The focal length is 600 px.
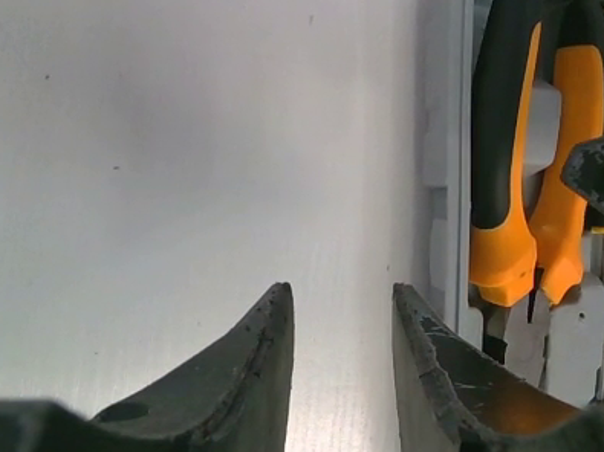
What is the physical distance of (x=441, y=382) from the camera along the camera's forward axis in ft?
0.278

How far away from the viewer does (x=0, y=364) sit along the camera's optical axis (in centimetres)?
16.3

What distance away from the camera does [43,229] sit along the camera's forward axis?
165 mm

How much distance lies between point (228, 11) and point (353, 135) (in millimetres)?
54

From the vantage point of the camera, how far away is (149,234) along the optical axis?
0.572 feet

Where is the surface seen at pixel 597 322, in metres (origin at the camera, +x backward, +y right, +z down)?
(-0.215, 0.111, 0.036)

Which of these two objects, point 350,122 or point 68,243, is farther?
point 350,122

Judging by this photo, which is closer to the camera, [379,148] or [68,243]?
[68,243]

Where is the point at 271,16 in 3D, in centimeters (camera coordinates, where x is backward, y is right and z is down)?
(-18.3, -0.9, -6.4)

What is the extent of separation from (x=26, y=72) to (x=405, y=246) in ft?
0.412

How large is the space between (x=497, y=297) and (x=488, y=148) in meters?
0.049

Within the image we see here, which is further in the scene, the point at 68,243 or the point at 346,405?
the point at 346,405

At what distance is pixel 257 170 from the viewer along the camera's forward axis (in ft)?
0.605

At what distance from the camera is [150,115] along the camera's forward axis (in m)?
0.173

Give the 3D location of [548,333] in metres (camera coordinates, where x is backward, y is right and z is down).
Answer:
(-0.207, 0.089, 0.039)

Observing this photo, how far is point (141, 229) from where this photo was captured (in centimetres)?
17.3

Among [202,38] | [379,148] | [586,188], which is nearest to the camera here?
[586,188]

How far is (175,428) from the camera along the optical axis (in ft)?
0.219

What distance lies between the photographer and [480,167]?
181 mm

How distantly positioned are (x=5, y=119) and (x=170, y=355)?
78mm

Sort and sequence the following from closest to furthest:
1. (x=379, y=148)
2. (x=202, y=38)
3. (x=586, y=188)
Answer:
(x=586, y=188) → (x=202, y=38) → (x=379, y=148)

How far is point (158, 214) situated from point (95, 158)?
0.023m

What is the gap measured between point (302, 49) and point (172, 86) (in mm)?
42
